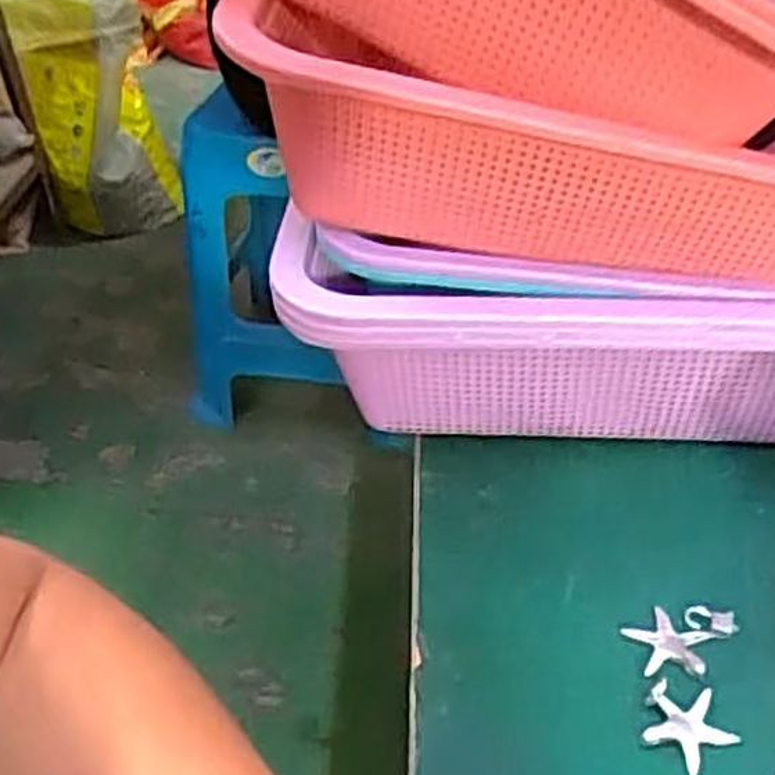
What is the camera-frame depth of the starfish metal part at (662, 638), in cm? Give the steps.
Edges: (622, 636), (715, 636)
True span across the line of sight ≈ 3.2 cm
Span in pixels = 715 - 622 = 93 px
Focal length ≈ 960 px
Distance = focal length × true span / span in pixels = 960 × 3.2 / 93 = 33.0 cm
